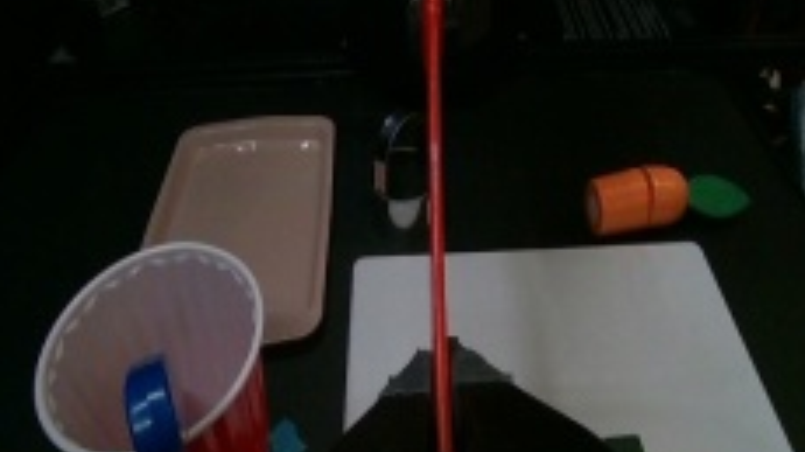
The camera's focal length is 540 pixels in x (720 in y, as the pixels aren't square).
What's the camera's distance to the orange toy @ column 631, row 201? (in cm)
About 44.0 cm.

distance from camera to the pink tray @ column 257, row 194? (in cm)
About 51.8 cm.

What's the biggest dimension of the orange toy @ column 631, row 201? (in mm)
About 84 mm.

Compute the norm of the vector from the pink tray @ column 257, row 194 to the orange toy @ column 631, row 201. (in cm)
About 34.0 cm.

